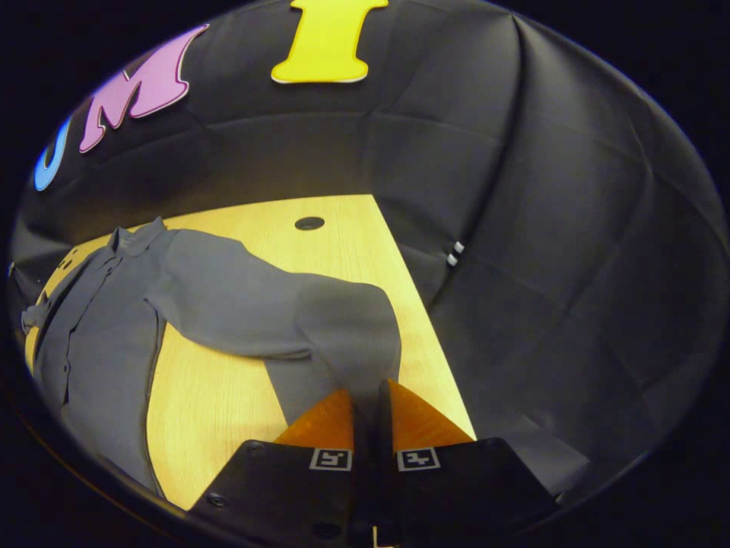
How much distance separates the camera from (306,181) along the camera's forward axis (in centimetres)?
48.5

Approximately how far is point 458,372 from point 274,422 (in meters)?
0.626

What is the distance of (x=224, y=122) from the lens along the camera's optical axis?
31.5 centimetres

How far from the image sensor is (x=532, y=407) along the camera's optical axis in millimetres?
421

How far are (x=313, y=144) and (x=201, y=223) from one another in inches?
11.90

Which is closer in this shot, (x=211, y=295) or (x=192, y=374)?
(x=192, y=374)

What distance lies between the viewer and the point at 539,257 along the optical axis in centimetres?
38.4

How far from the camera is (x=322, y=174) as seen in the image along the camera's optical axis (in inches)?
18.86

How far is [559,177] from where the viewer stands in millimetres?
301

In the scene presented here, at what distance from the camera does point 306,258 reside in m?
0.337

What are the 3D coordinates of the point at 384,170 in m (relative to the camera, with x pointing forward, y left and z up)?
(0.488, -0.041, 0.255)

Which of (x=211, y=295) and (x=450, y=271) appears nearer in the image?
(x=211, y=295)

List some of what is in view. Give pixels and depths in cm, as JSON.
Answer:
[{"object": "table", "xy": [217, 403], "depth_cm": 15.7}]

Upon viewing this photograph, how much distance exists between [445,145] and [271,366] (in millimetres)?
520

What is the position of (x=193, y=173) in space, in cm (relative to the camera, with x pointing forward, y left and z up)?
(38.7, 37.0, 24.7)

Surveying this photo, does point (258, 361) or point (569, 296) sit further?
point (569, 296)

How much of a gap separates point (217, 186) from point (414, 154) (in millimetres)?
432

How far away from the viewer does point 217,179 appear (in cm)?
42.1
